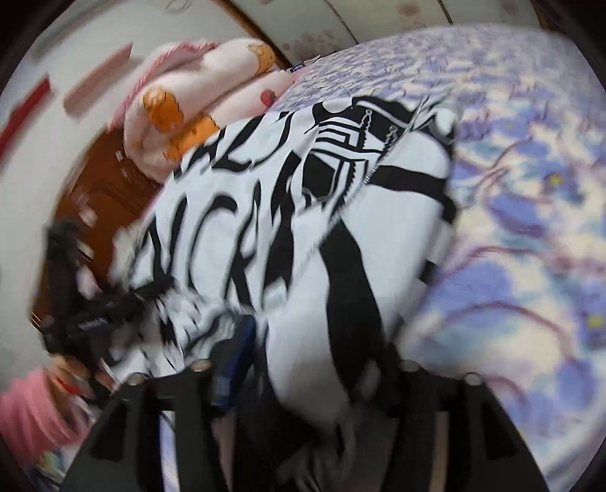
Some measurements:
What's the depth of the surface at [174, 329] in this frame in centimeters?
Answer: 17.2 centimetres
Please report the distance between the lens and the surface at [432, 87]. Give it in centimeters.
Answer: 28.1 centimetres
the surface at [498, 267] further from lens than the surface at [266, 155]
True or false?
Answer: false
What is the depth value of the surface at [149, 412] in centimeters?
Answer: 5.2 centimetres
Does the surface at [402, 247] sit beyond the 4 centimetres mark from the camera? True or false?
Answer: true
